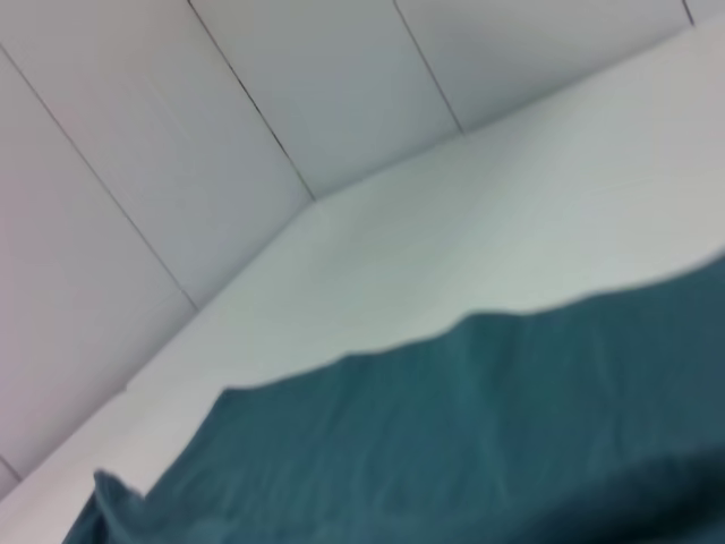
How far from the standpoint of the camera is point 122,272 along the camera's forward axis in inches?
44.56

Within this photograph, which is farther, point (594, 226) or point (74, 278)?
point (74, 278)

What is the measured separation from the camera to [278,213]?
139.4cm

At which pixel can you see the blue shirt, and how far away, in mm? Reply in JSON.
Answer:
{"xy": [475, 441], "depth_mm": 436}

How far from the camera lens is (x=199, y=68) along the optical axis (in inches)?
51.85

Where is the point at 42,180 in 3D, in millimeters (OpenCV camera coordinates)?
(-501, -145, 1063)

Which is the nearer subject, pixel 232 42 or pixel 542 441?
pixel 542 441

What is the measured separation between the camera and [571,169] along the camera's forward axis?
0.761 meters

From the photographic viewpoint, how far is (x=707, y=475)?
318mm

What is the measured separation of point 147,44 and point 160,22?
0.059m

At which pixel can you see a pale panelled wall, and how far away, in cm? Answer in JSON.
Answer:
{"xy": [283, 102], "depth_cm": 135.4}

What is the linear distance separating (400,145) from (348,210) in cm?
18.3

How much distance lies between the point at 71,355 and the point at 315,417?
0.609 m

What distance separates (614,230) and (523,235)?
0.368 feet

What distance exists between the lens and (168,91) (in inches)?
49.59

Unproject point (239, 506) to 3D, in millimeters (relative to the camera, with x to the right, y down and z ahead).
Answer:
(-99, 177, 529)

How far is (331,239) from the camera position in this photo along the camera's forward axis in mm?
1096

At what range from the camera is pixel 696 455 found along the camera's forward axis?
327mm

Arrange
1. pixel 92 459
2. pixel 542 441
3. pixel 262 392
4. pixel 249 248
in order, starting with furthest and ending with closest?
pixel 249 248
pixel 92 459
pixel 262 392
pixel 542 441
